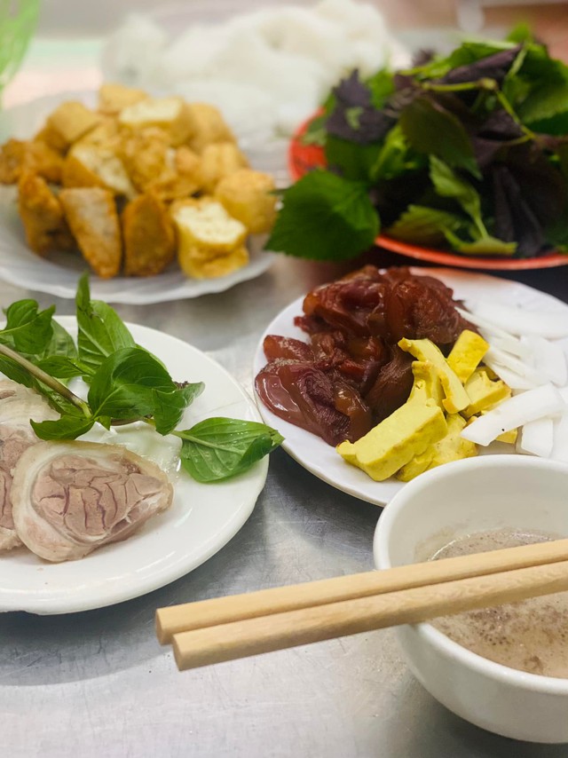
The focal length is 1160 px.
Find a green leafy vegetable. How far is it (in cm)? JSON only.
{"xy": [326, 217], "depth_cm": 69.2}
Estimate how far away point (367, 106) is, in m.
0.762
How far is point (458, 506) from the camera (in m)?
0.481
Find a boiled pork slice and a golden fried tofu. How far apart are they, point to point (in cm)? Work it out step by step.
Boiled pork slice: at (82, 496), depth ≈ 49.6 cm
Golden fried tofu: at (95, 227), depth ≈ 70.4 cm
Offset in the image plane ≈ 14.5 cm
Depth offset = 70.4 − 49.6 = 20.8 cm
Distance = √(offset in the image plane² + depth offset²) = √(14.5² + 20.8²) = 25.4 cm
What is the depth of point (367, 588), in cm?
42.6
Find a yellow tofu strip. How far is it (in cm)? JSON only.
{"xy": [396, 439], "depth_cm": 52.2}
